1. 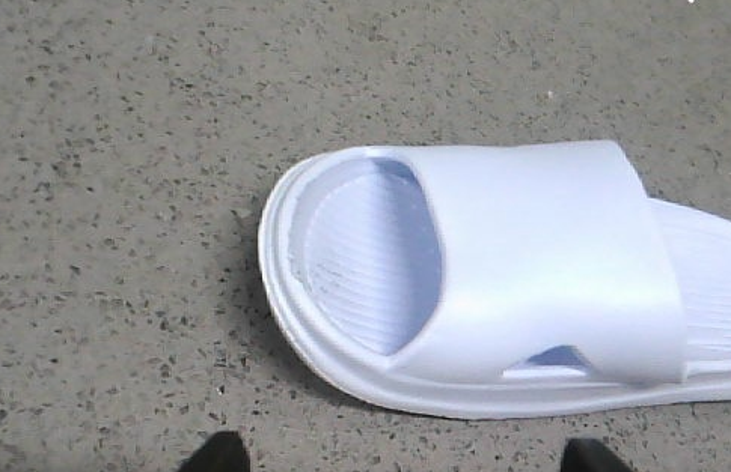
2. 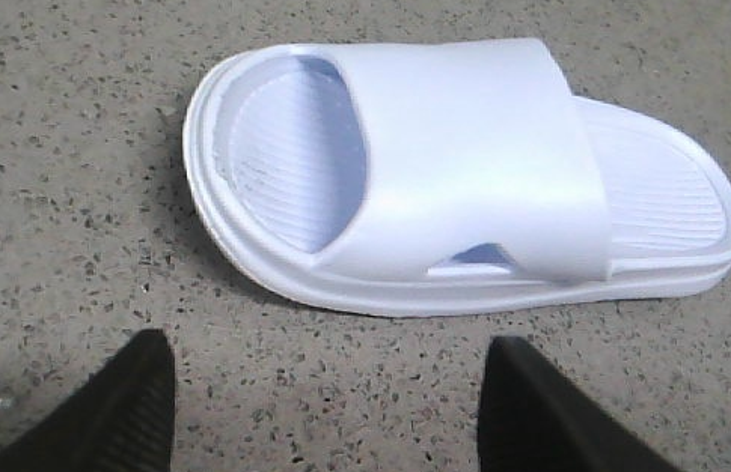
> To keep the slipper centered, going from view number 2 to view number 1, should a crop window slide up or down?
down
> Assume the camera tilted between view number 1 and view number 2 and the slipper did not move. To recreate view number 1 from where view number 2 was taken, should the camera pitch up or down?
up
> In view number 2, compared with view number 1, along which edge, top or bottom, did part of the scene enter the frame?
bottom
